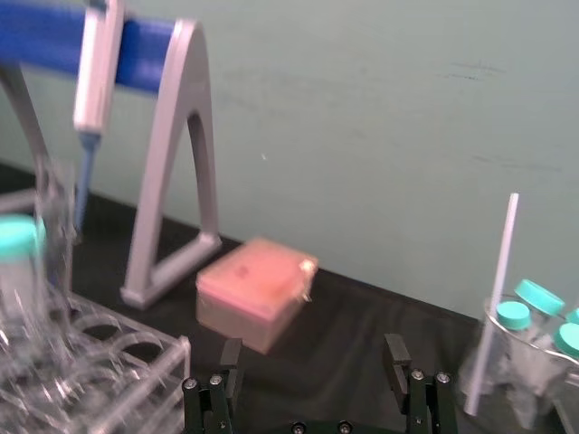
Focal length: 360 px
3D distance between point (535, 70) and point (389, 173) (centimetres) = 28
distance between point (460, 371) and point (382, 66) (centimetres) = 52
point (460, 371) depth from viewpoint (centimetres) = 33
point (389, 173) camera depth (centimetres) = 69
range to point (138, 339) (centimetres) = 33
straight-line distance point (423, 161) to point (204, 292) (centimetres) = 50
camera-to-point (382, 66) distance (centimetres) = 64
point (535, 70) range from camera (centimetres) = 56
